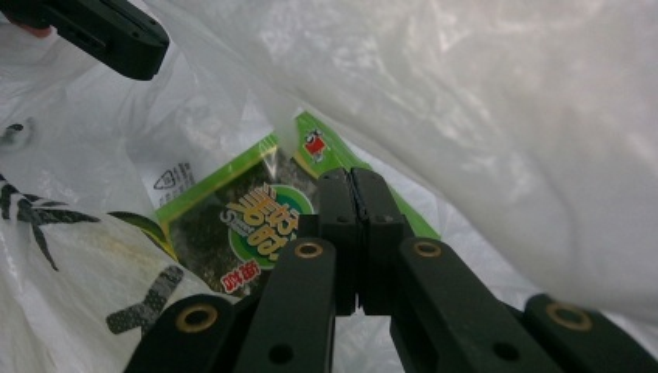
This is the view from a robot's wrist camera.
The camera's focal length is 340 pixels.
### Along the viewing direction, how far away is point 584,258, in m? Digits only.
0.17

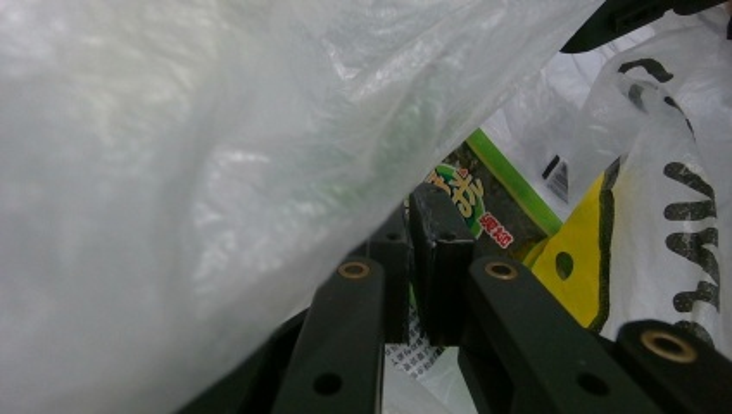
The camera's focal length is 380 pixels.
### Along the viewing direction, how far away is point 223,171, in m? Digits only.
0.12

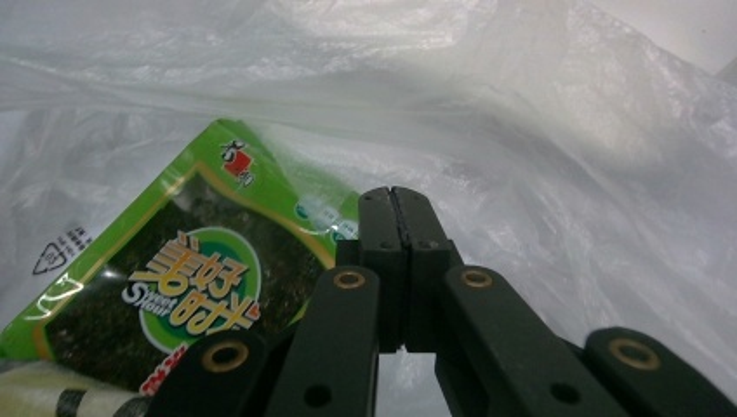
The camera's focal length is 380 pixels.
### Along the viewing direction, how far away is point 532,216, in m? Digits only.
0.17

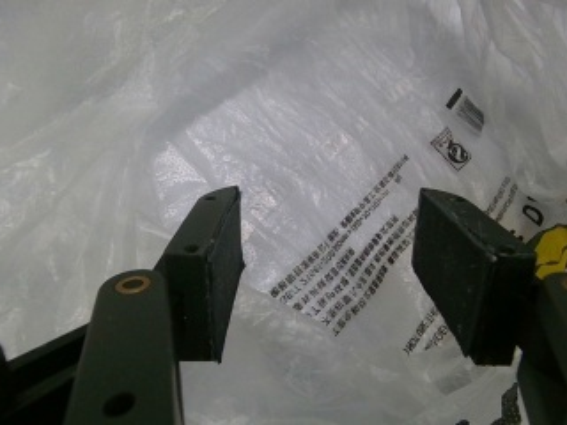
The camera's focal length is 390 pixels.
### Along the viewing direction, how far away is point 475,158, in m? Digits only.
0.21

